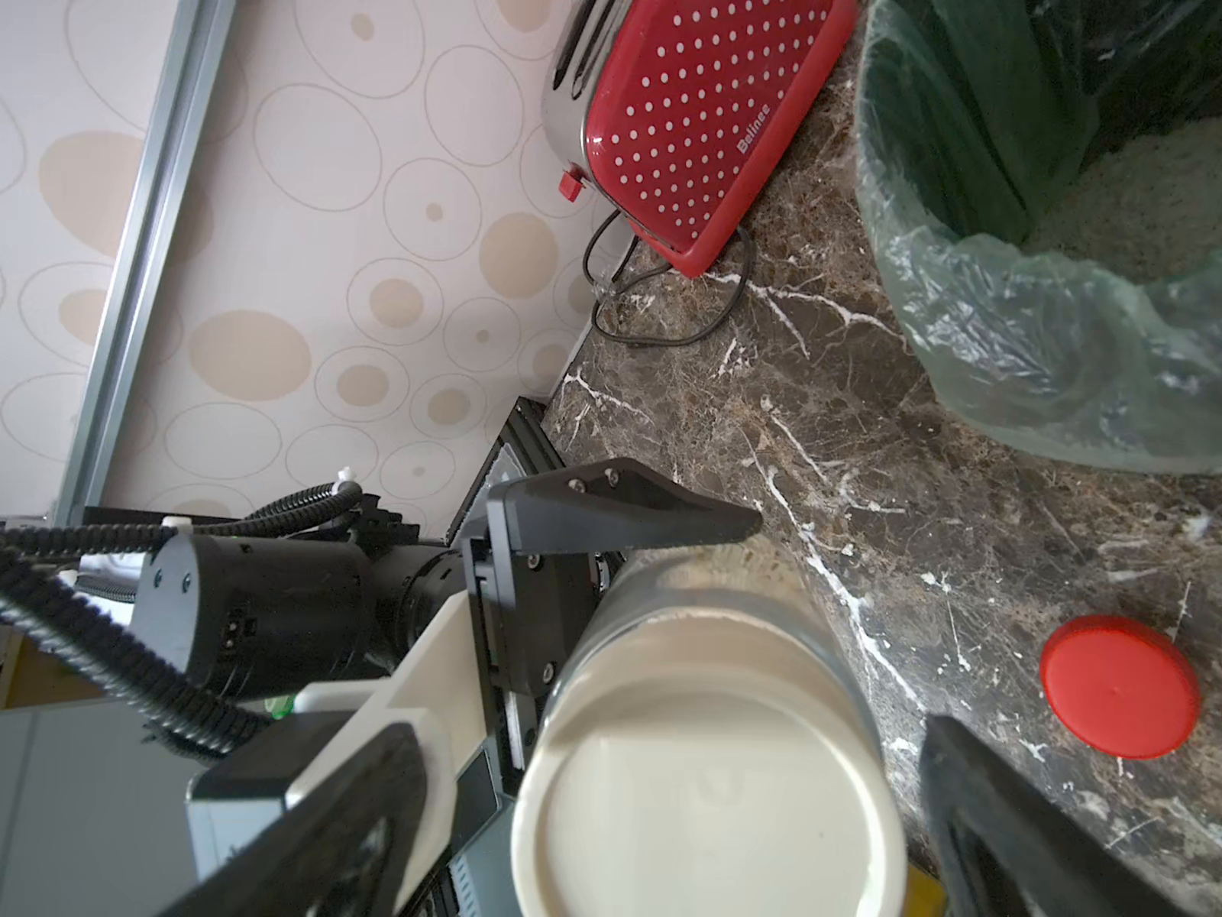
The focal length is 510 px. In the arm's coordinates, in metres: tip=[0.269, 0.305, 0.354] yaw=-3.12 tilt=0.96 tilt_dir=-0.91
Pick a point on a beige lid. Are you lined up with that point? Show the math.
Beige lid: pixel (705, 794)
Spot straight below the gripper: (693, 741)
Error right in the image ≈ -0.001 m
Error up in the image ≈ -0.010 m
Image right, in the arm's axes = (cos(yaw), sin(yaw)) = (cos(-3.12), sin(-3.12)) = (-1.000, -0.022)
Image up, in the arm's axes = (-sin(yaw), cos(yaw)) = (0.022, -1.000)
Move = error right × image right + error up × image up = -0.001 × (-1.000, -0.022) + (-0.010) × (0.022, -1.000) = (0.001, 0.010) m
Goal = tip + move = (0.269, 0.305) + (0.001, 0.010) = (0.270, 0.315) m
Distance to move = √(0.001² + 0.010²) = 0.010 m
Lined up (within 0.02 m)? 0.010 < 0.02, so yes
